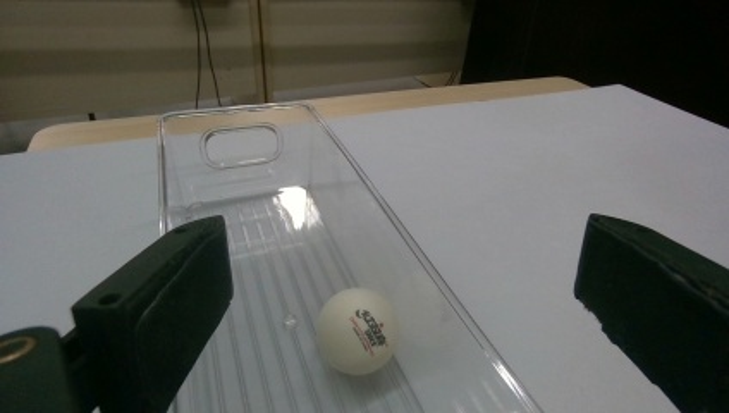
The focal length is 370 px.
The distance between the lens and the white ping-pong ball at (358, 331) is 6.6 in.
The real width of the white ping-pong ball at (358, 331) is roughly 1.5 in.
